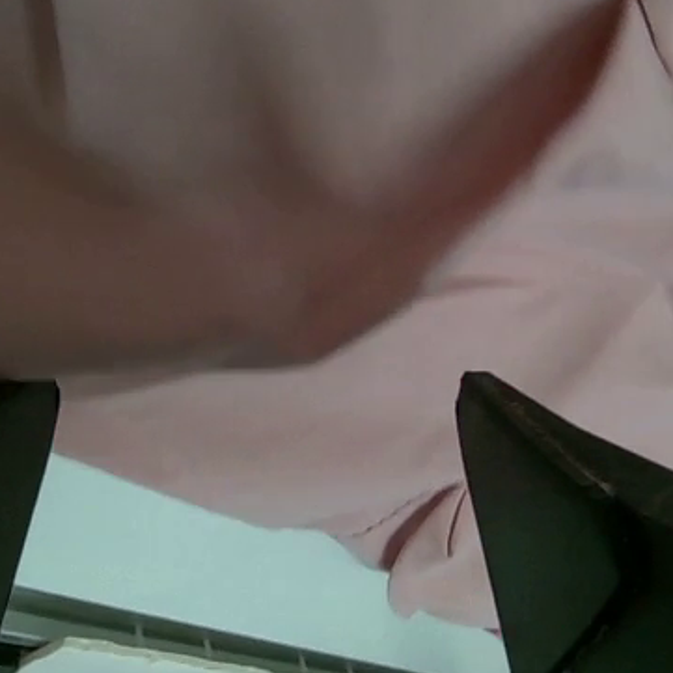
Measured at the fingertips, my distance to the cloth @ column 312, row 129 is 5.4 centimeters.
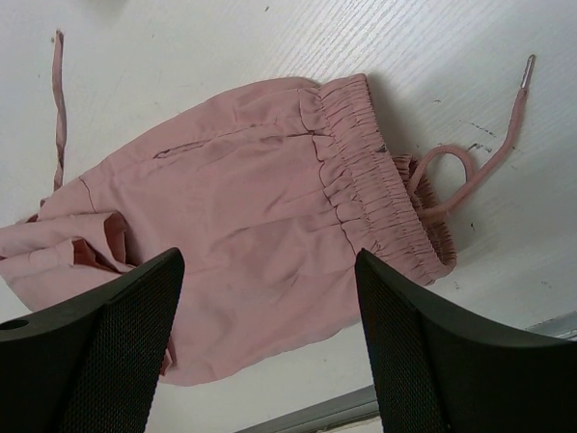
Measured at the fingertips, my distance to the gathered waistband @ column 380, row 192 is 11.8 centimeters.
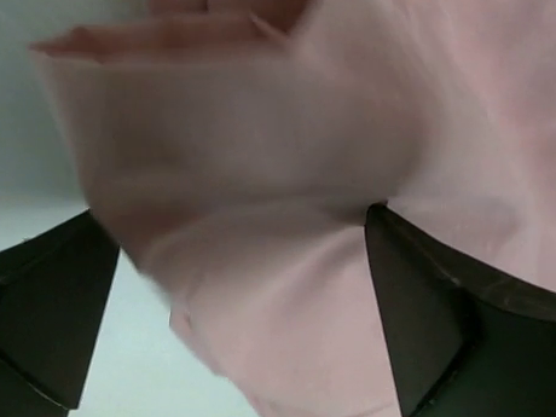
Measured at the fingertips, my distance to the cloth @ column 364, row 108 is 5.3 centimeters.
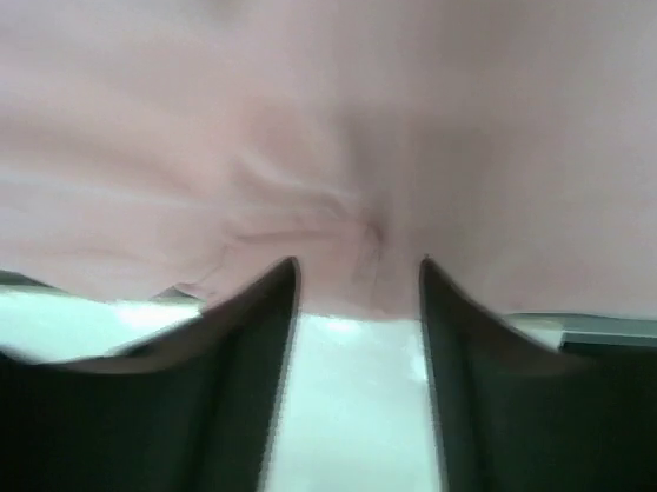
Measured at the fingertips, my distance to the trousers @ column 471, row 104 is 8.2 centimeters.
